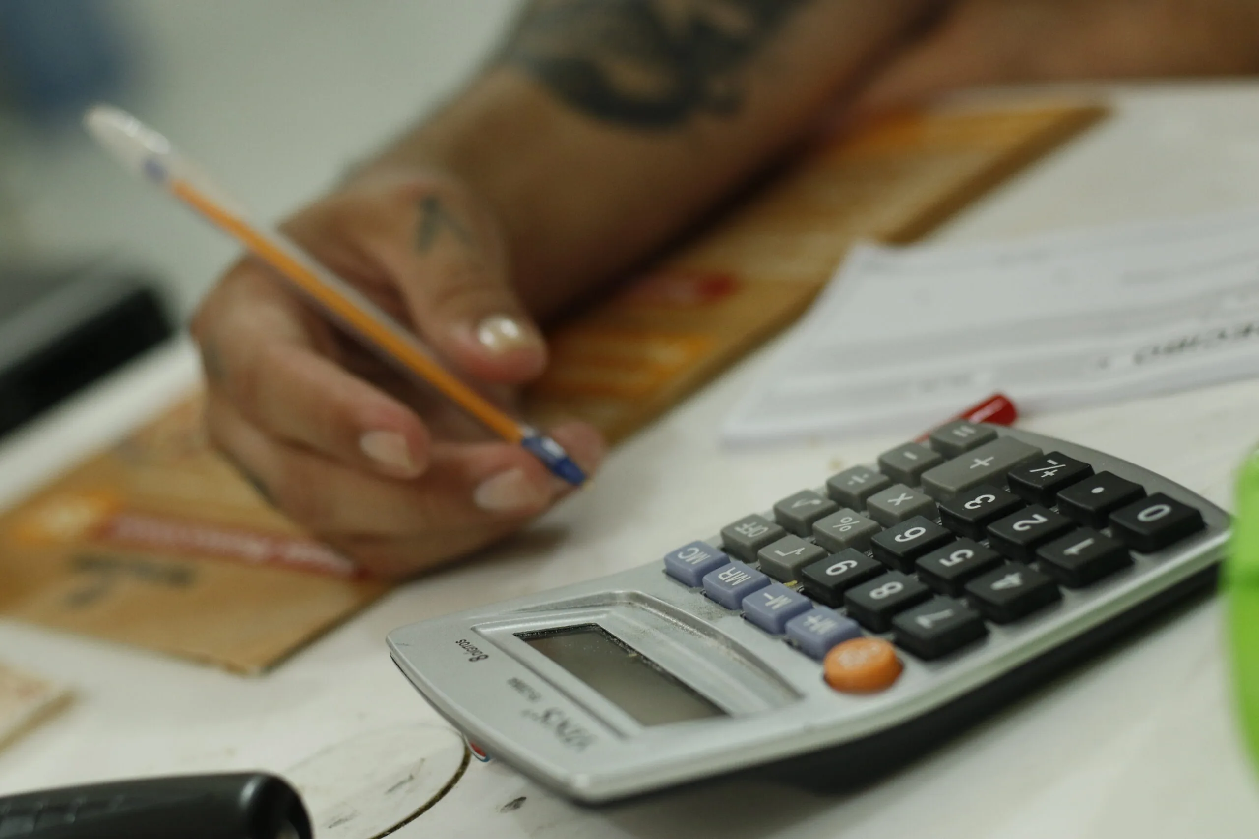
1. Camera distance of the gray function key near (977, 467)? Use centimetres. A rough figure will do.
Approx. 40 cm
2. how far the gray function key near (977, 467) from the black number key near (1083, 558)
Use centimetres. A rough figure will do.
Approx. 5 cm
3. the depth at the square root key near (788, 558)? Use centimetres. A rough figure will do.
Approx. 39 cm
